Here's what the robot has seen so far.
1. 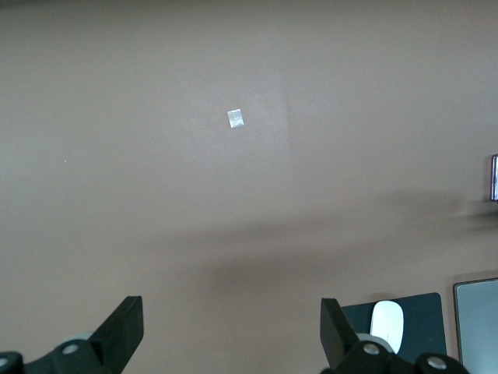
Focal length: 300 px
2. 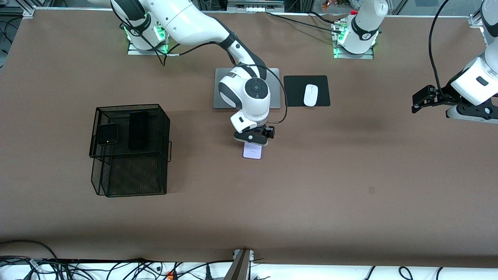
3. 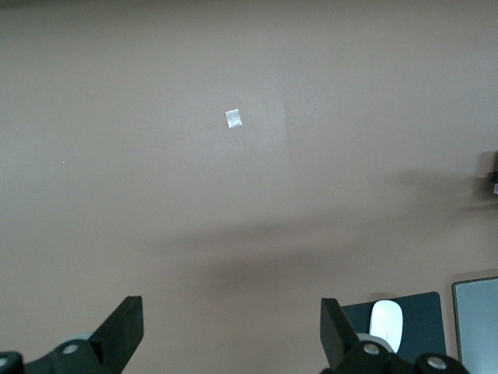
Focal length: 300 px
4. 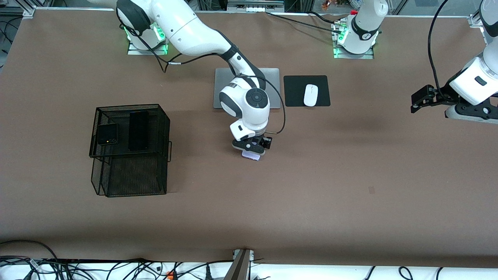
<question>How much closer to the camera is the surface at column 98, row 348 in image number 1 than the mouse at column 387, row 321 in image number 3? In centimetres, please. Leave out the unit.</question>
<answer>45.0</answer>
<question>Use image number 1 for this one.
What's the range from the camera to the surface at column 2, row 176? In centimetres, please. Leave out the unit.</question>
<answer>55.3</answer>
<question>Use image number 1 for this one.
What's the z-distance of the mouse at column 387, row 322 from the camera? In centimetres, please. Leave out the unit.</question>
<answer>56.3</answer>
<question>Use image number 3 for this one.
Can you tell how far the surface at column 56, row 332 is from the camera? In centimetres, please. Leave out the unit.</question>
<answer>58.2</answer>
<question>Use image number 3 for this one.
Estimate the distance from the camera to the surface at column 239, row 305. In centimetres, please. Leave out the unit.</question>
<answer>57.8</answer>
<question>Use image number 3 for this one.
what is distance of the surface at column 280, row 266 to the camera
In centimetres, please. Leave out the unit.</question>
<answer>57.1</answer>
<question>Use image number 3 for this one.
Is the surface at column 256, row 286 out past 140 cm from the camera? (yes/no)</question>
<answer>no</answer>
